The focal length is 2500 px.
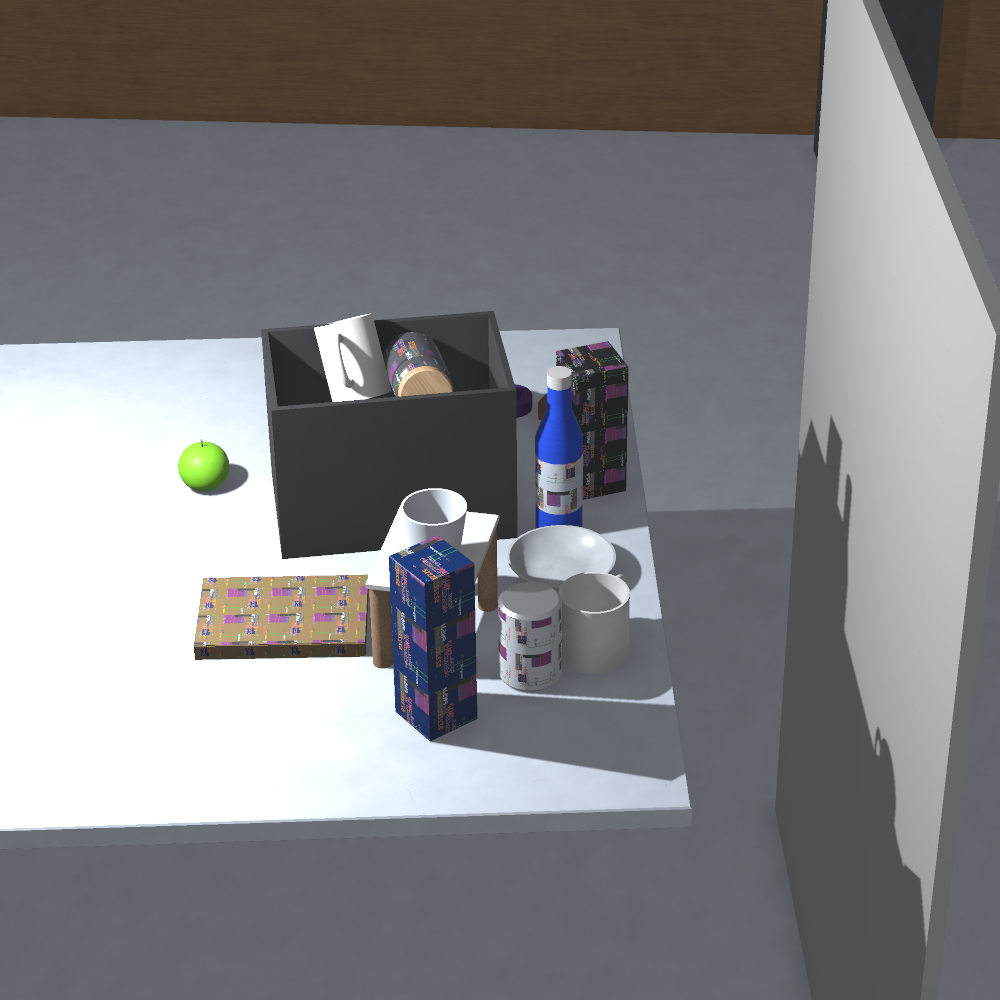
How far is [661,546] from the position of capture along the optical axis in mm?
4801

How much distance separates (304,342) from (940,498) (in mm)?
903

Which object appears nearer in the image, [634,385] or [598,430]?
[598,430]

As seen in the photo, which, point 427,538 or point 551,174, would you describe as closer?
point 427,538

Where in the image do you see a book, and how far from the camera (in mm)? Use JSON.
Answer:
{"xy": [282, 617], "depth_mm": 3010}

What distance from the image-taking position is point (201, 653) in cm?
297.1

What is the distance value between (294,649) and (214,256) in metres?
2.956

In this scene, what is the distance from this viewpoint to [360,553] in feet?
10.354

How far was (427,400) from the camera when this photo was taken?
304.8 centimetres

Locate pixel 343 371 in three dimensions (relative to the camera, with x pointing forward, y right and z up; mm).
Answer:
(3110, -195, 160)

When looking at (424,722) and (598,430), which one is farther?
(598,430)

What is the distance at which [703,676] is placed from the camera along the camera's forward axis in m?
4.462

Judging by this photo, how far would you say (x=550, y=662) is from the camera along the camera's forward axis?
290.0 centimetres

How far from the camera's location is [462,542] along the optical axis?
9.691ft

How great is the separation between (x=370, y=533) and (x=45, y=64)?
3.553 m

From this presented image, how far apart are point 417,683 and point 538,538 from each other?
392 mm

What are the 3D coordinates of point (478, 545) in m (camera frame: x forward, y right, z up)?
(2.948, -0.025, -0.054)

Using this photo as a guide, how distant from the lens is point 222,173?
20.207 feet

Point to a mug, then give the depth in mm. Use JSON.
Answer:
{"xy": [352, 359], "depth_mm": 3142}
